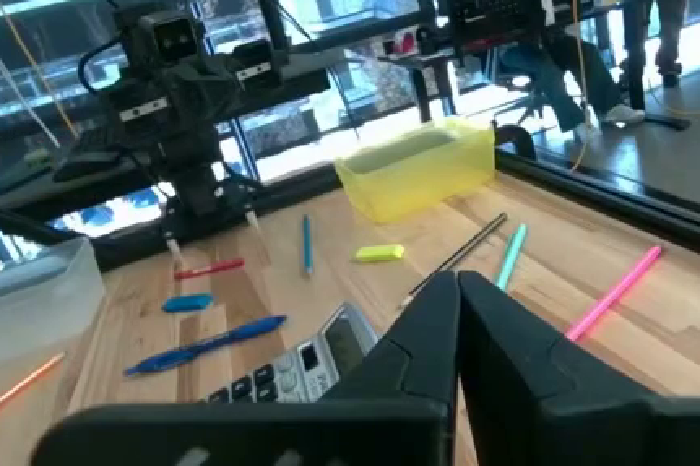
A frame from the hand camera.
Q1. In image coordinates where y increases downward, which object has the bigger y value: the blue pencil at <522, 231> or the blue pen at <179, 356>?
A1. the blue pen

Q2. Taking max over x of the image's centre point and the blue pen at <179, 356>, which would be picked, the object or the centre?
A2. the centre

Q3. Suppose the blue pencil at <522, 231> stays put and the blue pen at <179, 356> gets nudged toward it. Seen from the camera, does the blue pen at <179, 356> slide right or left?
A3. right

